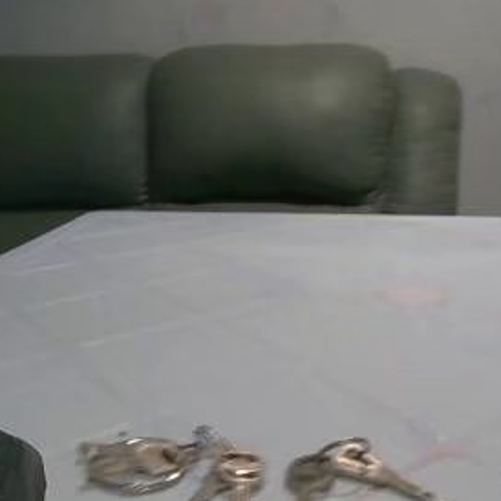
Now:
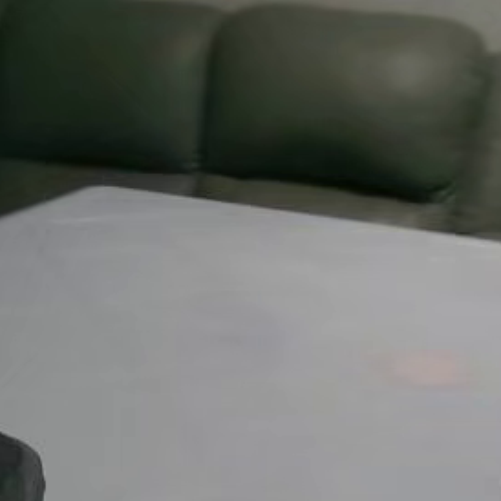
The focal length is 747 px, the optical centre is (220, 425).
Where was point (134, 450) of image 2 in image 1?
[223, 359]
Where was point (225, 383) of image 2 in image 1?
[266, 319]
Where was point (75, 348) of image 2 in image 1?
[144, 311]
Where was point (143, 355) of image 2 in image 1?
[197, 310]
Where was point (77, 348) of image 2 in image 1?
[145, 311]
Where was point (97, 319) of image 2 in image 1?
[149, 293]
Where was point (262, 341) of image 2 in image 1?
[280, 293]
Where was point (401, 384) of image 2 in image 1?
[394, 307]
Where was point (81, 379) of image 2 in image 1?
[160, 327]
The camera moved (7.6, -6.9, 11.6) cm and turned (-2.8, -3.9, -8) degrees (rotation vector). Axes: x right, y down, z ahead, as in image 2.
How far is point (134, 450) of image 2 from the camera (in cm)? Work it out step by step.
In image 1: (223, 359)
Lens distortion: small
With the camera's turn undone = (223, 359) rotated by (2.8, 3.9, 8) degrees = (286, 327)
Disparity in x = 286 − 134 = 152 px
Pixels from centre = 286 − 220 = 66 px
Depth = (focal length × move right − pixels from centre × move ahead) / disparity = (747 × 7.6 − 66 × 11.6) / 152 = (5677.2 − 765.6) / 152 = 4911.6 / 152 = 32.3 cm
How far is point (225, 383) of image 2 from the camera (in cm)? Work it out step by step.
In image 1: (266, 319)
Lens distortion: small
With the camera's turn undone = (266, 319) rotated by (2.8, 3.9, 8) degrees = (335, 292)
Disparity in x = 335 − 225 = 110 px
Pixels from centre = 335 − 220 = 115 px
Depth = (focal length × move right − pixels from centre × move ahead) / disparity = (747 × 7.6 − 115 × 11.6) / 110 = (5677.2 − 1334) / 110 = 4343.2 / 110 = 39.5 cm
